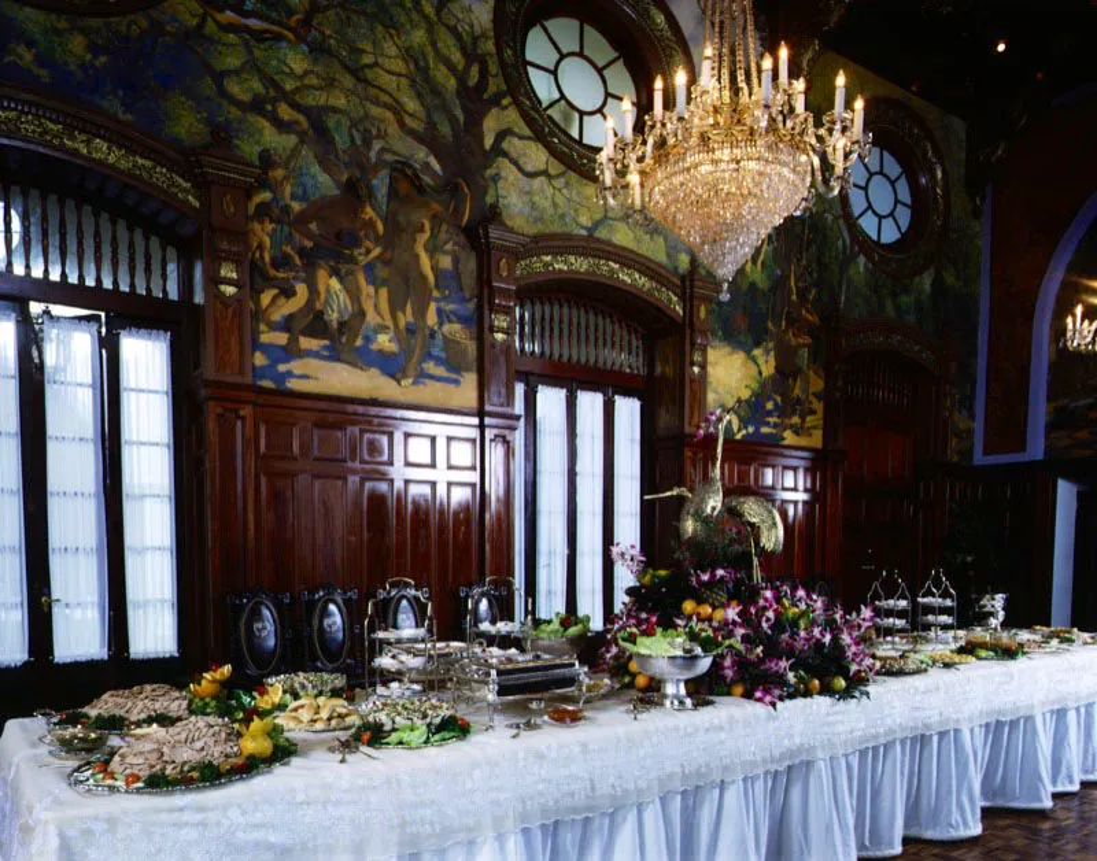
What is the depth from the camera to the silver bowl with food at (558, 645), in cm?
462.9
